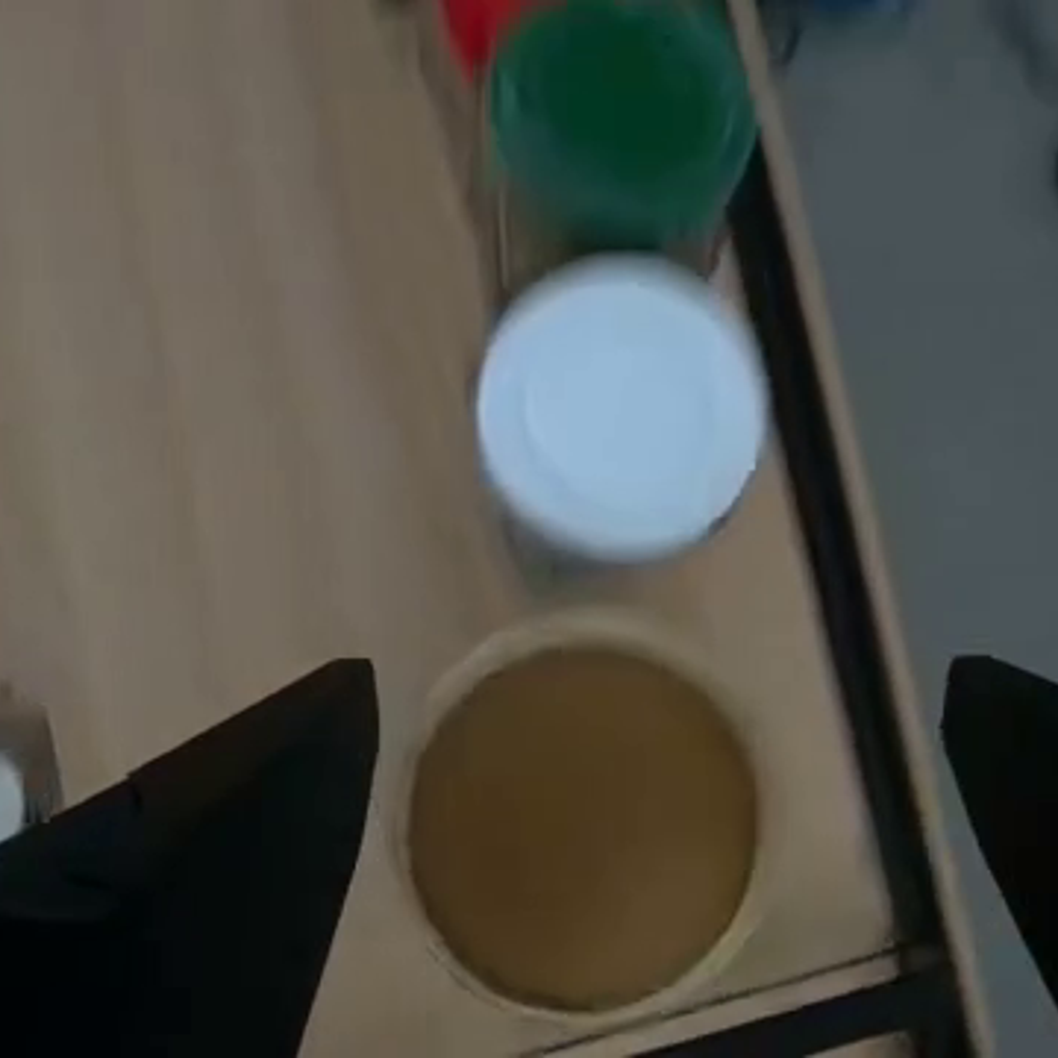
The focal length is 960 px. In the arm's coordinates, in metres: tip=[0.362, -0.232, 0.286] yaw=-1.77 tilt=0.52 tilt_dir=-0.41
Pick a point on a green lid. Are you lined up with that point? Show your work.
Green lid: pixel (621, 116)
Where the gripper would land: (554, 686)
Error right in the picture ≈ -0.001 m
Error up in the picture ≈ 0.090 m
Picture right, in the arm's axes = (cos(yaw), sin(yaw)) = (cos(-1.77), sin(-1.77)) = (-0.198, -0.980)
Picture up, in the arm's axes = (-sin(yaw), cos(yaw)) = (0.980, -0.198)
Move = error right × picture right + error up × picture up = -0.001 × (-0.198, -0.980) + 0.090 × (0.980, -0.198) = (0.088, -0.017) m
New position = tip + move = (0.362, -0.232) + (0.088, -0.017) = (0.450, -0.249) m
Length of the move = √(0.088² + (-0.017)²) = 0.090 m
Lined up (within 0.02 m)? 0.090 ≥ 0.02, so no
